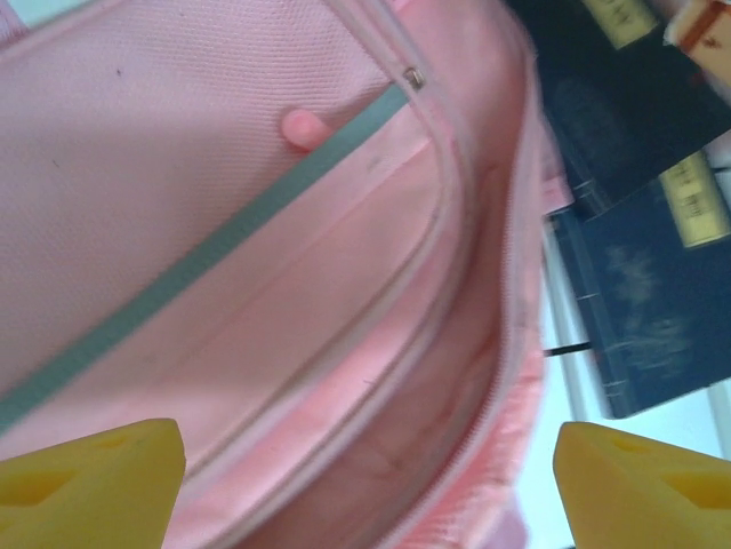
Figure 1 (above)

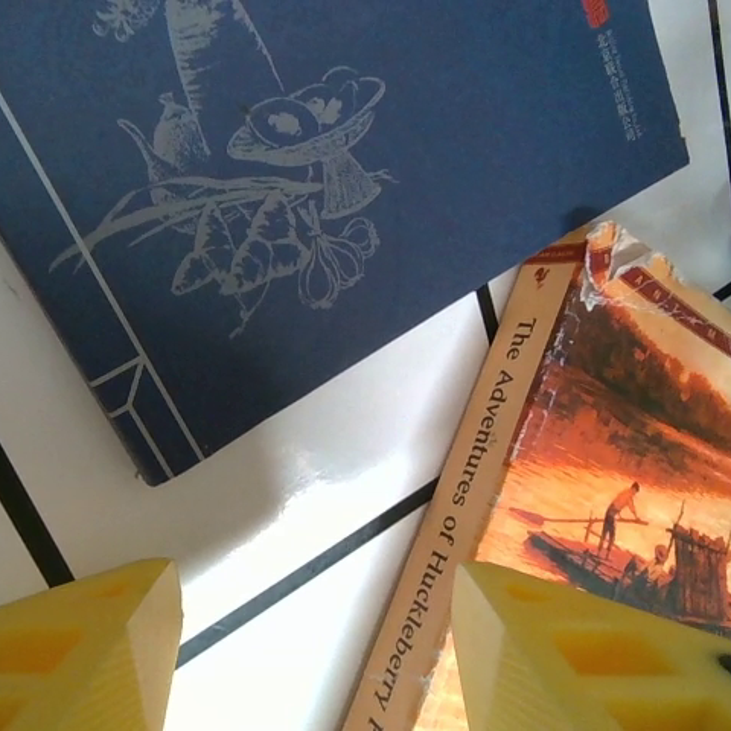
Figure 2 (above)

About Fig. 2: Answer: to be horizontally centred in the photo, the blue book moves right.
